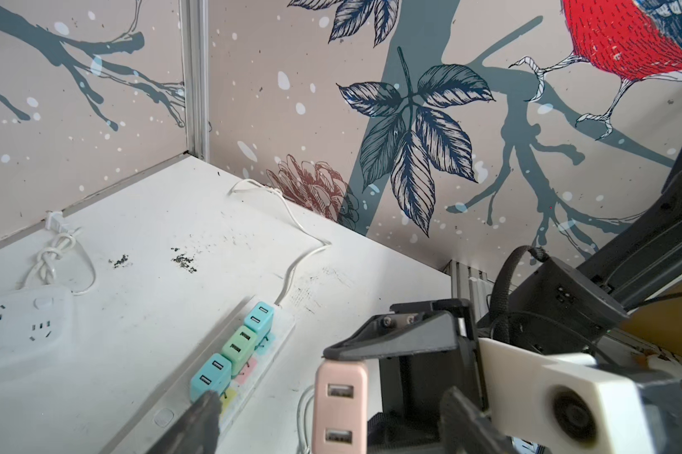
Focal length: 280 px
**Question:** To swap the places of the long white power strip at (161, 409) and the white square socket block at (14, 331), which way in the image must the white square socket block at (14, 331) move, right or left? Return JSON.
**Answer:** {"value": "right"}

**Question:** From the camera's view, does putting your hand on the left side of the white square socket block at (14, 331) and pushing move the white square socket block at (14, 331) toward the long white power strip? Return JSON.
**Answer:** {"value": "yes"}

